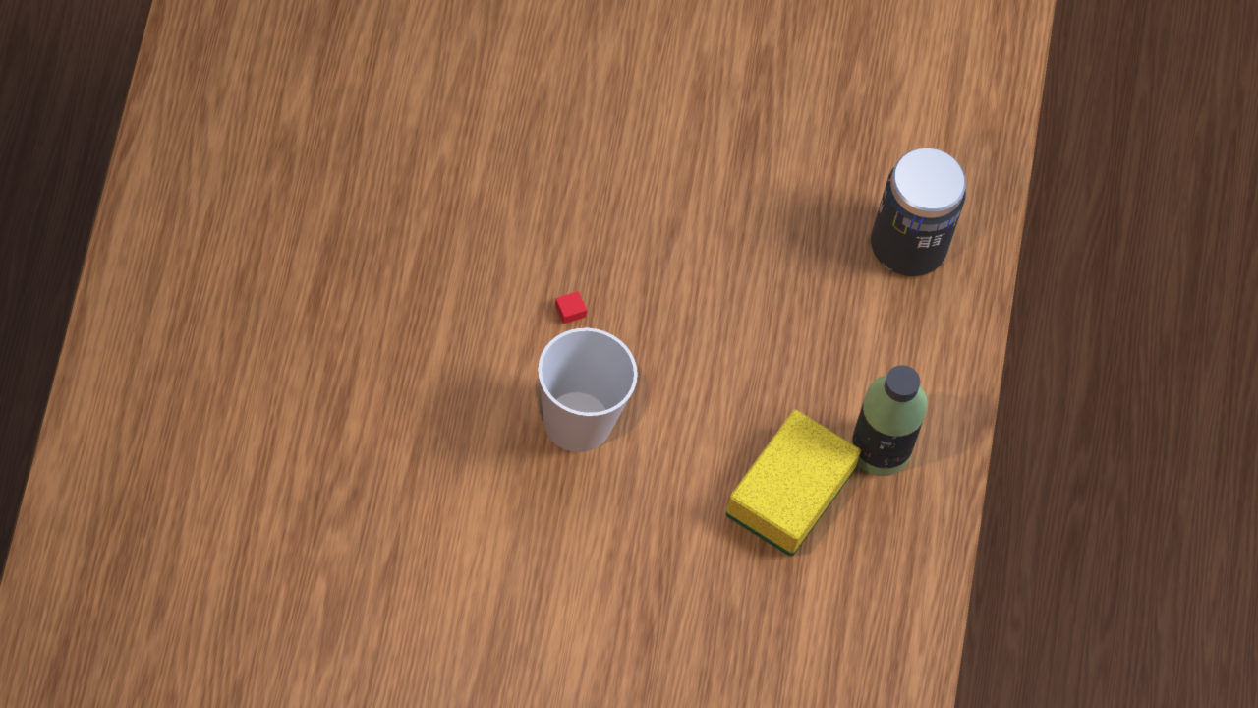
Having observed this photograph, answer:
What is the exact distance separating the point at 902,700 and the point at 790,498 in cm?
20.4

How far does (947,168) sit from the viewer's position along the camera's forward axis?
4174mm

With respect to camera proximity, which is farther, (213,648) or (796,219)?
(796,219)

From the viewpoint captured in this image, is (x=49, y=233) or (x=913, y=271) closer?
(x=913, y=271)

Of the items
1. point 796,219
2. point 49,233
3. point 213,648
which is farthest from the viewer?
point 49,233

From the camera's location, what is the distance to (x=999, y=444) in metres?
5.242

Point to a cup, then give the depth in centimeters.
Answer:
[584,386], 415.1 centimeters

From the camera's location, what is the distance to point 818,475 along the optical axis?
4.106 m

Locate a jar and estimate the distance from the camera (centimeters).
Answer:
(919, 211), 415.6 centimeters

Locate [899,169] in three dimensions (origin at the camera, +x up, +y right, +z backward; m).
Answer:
(0.166, 0.243, -4.168)

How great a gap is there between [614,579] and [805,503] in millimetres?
181

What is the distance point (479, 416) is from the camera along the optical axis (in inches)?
163.04

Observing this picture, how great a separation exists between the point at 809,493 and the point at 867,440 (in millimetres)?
72

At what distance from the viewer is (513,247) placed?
4.228m

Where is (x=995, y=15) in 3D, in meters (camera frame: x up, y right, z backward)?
(0.322, 0.348, -4.404)

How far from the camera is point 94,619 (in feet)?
13.148

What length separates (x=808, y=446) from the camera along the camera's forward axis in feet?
13.512

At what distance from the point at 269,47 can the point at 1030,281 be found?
1.330m

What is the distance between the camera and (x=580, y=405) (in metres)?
4.153
